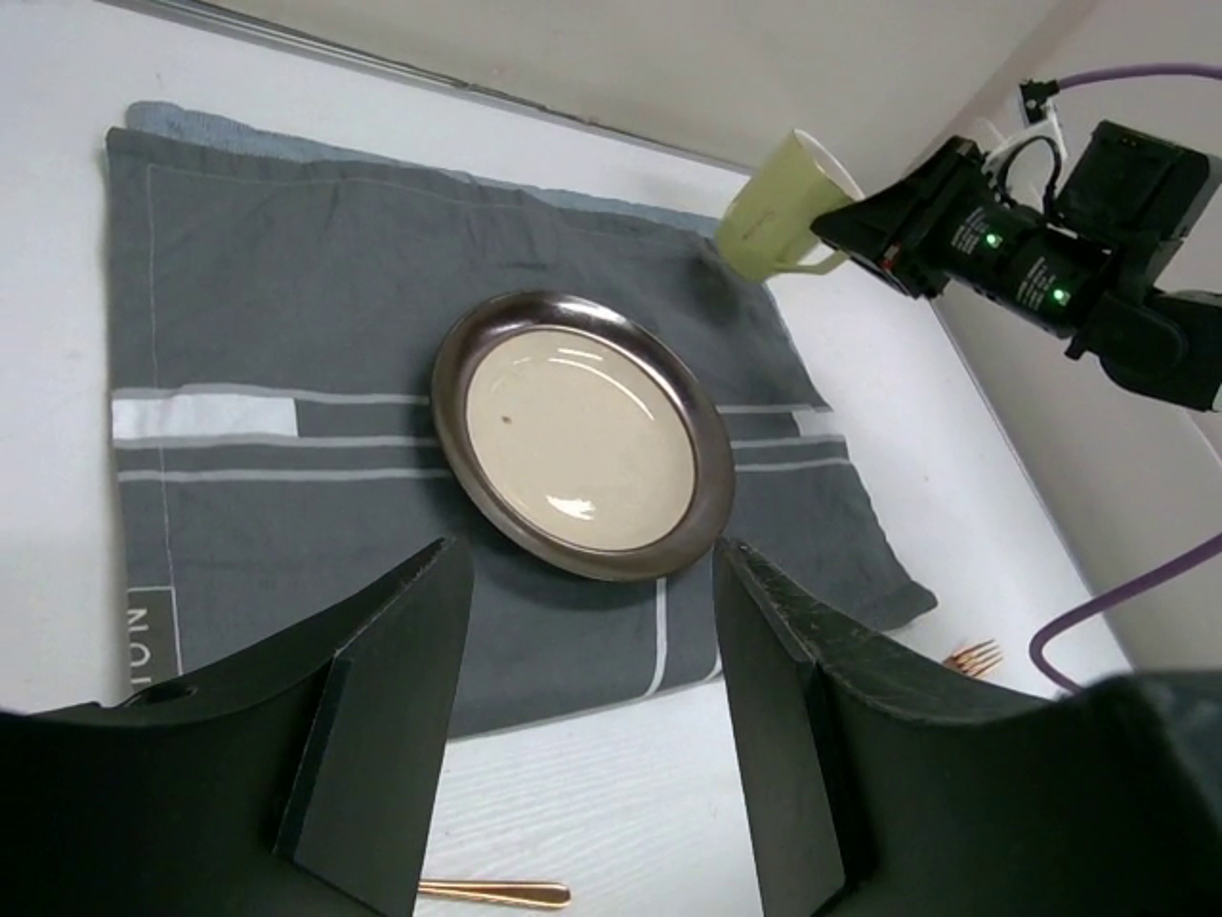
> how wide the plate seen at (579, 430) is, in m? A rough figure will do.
Approximately 0.22 meters.
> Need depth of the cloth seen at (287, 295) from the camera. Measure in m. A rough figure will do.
About 0.45 meters from the camera.
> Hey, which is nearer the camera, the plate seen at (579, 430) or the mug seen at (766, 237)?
It looks like the plate is nearer.
